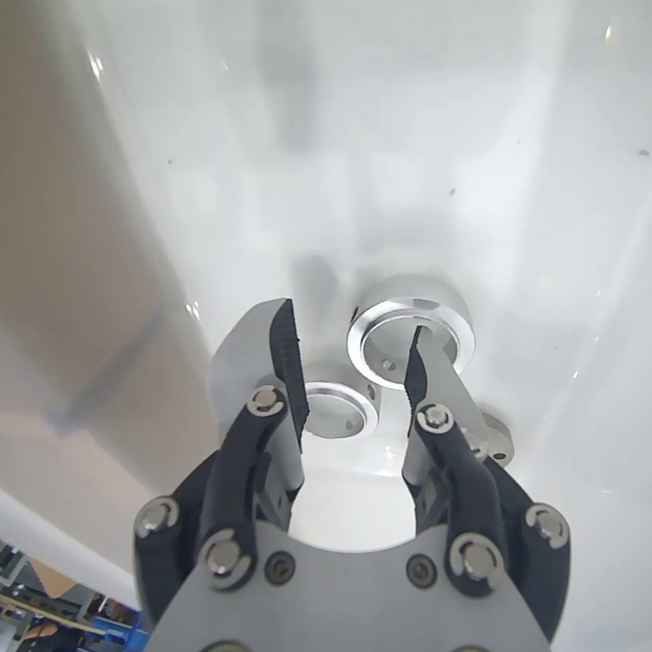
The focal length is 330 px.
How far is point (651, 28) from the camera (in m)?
0.07
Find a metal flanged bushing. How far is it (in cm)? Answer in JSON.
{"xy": [390, 313], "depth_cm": 12.0}
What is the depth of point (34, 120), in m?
0.09
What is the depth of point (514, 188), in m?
0.10
